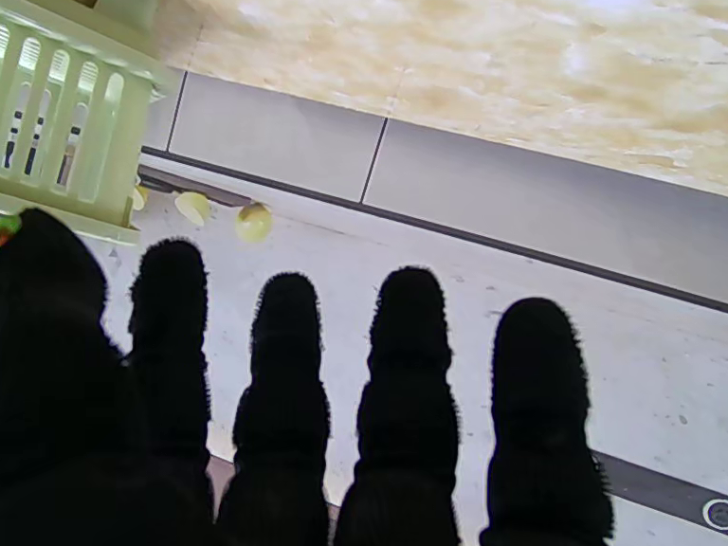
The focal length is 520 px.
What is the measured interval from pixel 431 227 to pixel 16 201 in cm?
38.8

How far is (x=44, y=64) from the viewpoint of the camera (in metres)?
0.348

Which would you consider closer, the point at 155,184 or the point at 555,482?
the point at 555,482

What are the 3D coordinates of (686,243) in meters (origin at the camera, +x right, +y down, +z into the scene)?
(0.311, -0.028, 0.546)

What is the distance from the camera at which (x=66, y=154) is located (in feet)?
1.196

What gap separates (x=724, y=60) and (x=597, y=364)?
1.096ft

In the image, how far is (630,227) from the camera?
1.806 feet

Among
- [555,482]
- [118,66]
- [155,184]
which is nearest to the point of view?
[555,482]

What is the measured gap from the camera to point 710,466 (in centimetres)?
54.0

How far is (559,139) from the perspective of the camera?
0.479 meters

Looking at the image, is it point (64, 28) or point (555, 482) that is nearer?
point (555, 482)

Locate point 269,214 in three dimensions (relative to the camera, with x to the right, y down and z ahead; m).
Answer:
(-0.109, -0.066, 0.583)

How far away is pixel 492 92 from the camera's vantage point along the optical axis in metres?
0.413

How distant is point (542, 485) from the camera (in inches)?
4.05

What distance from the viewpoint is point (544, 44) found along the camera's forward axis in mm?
323

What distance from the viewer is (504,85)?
39.5 centimetres

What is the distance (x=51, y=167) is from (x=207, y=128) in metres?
0.263

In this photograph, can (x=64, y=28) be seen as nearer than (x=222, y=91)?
Yes

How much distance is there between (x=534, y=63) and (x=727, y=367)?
1.258 ft

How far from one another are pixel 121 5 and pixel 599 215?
0.474 metres

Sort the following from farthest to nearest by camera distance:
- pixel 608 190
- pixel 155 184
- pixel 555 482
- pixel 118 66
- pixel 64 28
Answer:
pixel 155 184 > pixel 608 190 > pixel 118 66 > pixel 64 28 > pixel 555 482

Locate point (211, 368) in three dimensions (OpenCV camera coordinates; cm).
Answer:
(-18.2, 11.3, 59.4)

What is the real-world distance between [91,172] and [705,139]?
1.463 ft
